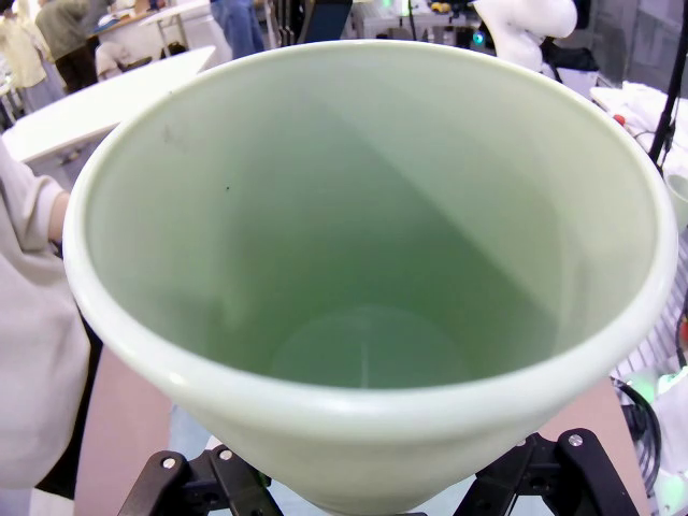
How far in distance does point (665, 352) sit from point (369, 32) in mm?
2136

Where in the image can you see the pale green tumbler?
(367,269)

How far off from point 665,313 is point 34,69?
395.2 cm

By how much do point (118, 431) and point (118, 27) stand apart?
4.483 metres

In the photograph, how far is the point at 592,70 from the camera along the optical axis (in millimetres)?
1834

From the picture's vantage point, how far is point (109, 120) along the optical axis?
98.9cm

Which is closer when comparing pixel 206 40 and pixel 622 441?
pixel 622 441

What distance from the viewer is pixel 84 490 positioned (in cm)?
30.8

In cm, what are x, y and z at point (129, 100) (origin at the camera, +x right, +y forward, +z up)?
(-70.5, 108.0, 53.6)

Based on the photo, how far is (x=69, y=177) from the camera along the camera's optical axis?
2.577 metres

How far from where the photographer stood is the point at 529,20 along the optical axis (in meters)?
0.656

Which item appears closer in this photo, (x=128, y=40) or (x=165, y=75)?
(x=165, y=75)

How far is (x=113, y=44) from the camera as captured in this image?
3245 mm

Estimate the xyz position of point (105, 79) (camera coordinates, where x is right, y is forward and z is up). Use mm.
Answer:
(-2365, 3090, 1835)

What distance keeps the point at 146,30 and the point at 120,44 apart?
14.45 inches

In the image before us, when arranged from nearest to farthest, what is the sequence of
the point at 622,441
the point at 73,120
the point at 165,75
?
the point at 622,441 → the point at 73,120 → the point at 165,75

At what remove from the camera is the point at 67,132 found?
100.9 cm

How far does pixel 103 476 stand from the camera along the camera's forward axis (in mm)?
321
